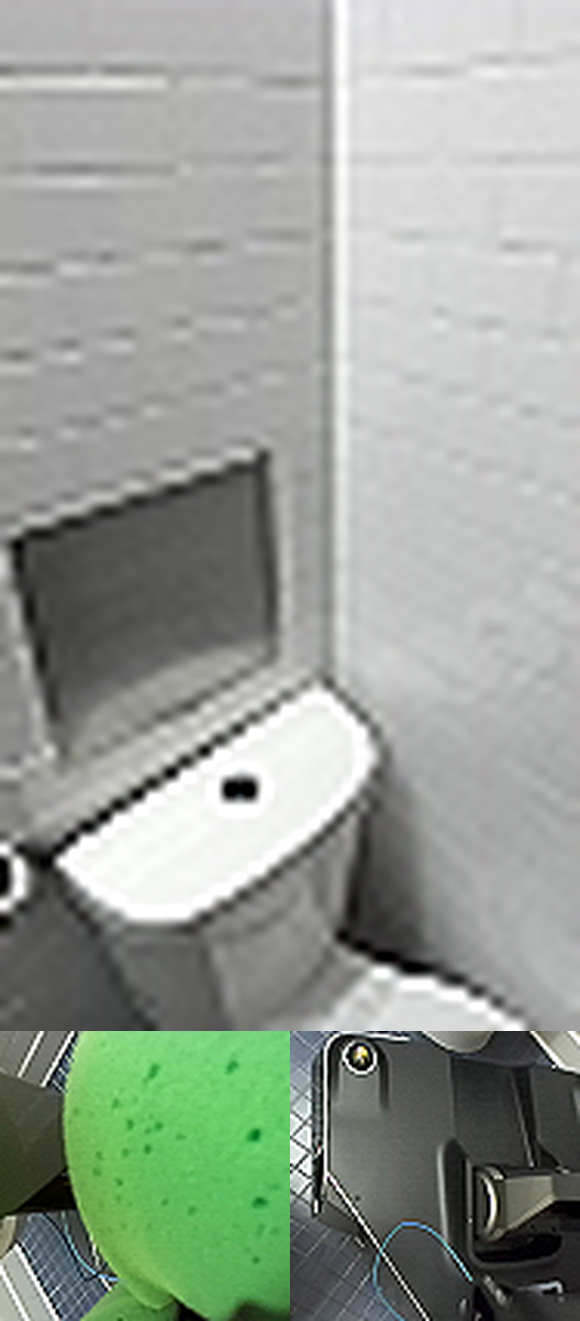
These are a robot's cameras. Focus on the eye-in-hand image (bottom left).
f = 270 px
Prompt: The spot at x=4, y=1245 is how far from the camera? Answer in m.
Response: 0.626 m

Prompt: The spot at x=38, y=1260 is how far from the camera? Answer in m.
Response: 1.118 m

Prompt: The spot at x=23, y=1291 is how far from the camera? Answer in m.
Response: 1.057 m

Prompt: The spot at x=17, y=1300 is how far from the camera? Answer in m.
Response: 1.026 m

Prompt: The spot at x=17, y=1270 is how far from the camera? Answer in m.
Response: 1.102 m

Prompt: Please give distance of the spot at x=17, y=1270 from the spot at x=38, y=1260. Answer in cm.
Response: 8.6 cm

